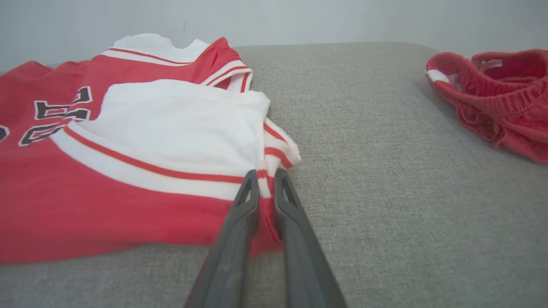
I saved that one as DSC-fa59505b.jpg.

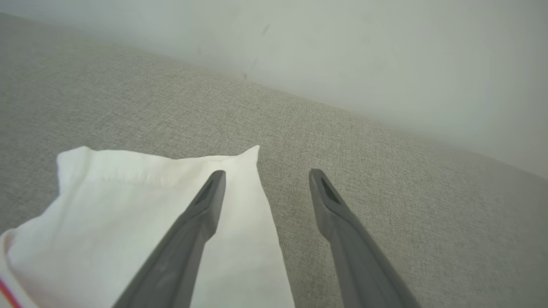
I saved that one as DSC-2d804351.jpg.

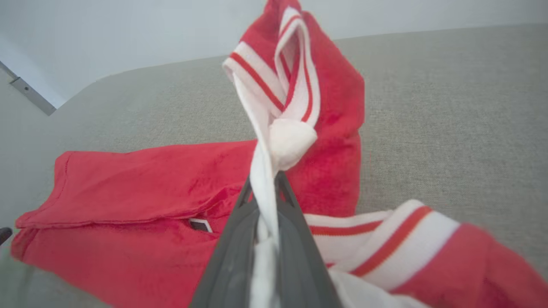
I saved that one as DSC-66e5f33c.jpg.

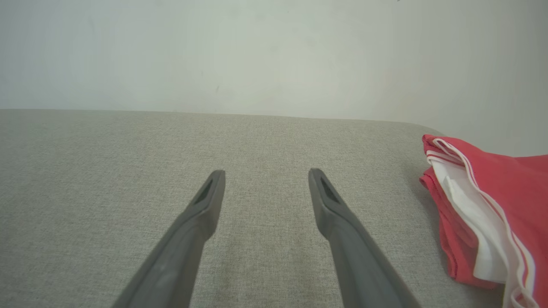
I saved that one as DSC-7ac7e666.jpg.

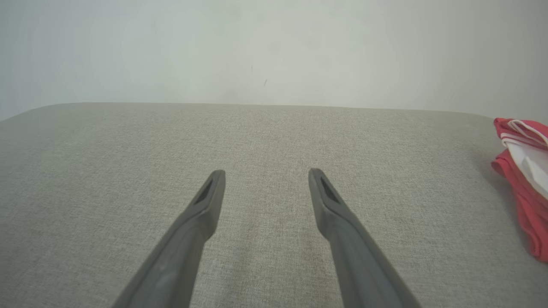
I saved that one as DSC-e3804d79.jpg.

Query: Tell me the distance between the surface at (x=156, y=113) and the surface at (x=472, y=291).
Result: 18 inches
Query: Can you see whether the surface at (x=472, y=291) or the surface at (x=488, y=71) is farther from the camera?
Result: the surface at (x=488, y=71)
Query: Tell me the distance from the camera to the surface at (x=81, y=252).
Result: 6 inches
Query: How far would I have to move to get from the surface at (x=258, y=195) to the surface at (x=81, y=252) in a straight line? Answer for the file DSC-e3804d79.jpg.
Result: 6 inches
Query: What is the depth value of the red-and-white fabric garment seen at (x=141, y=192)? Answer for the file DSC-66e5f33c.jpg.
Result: 8 inches
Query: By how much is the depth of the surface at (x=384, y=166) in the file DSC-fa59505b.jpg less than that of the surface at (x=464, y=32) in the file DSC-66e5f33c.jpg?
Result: 5 inches
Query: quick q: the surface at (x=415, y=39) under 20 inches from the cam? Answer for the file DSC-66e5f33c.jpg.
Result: yes
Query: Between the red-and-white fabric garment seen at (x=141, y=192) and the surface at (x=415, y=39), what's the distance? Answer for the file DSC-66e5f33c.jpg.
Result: 15 inches
